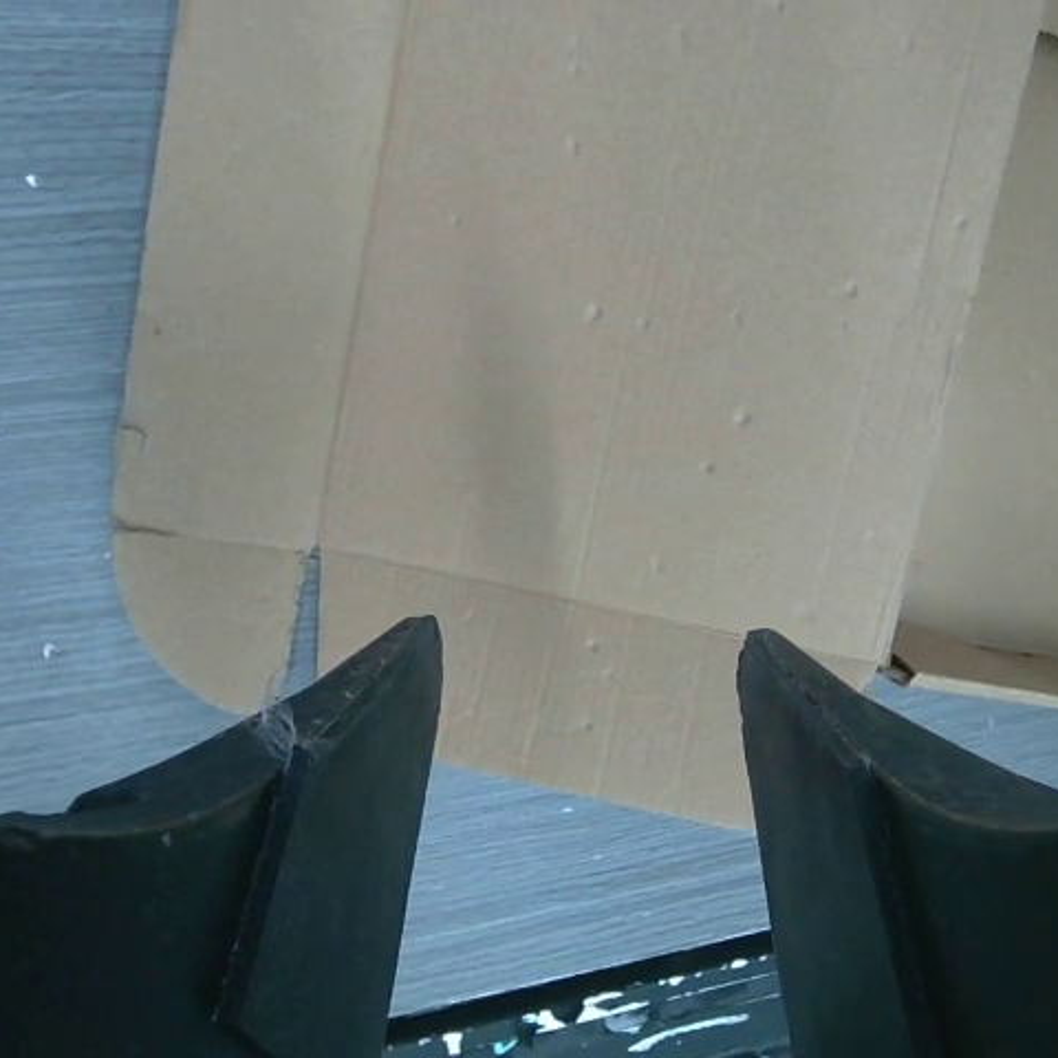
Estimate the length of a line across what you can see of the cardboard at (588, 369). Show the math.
True size ≈ 23.8 cm
Endpoints: (138, 302), (936, 421)
Size in the image = sqrt((936 - 138)^2 + (421 - 302)^2) = 807 px
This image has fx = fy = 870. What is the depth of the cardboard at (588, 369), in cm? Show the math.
Distance from the camera = focal length * true size / size in the image = 870 * 23.8 / 807 = 25.7 cm
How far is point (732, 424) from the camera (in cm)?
25.4
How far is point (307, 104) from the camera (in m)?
0.252
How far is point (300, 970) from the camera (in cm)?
8.1
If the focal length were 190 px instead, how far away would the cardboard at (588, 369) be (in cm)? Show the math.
Distance from the camera = focal length * true size / size in the image = 190 * 23.8 / 807 = 5.6 cm
